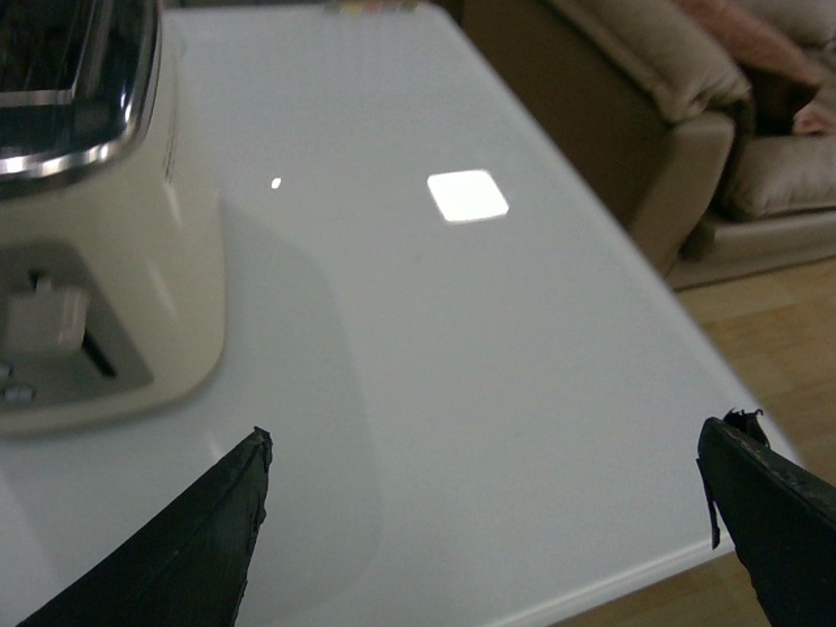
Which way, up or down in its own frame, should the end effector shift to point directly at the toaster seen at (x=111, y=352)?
Down.
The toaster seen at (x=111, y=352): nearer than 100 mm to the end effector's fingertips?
No.
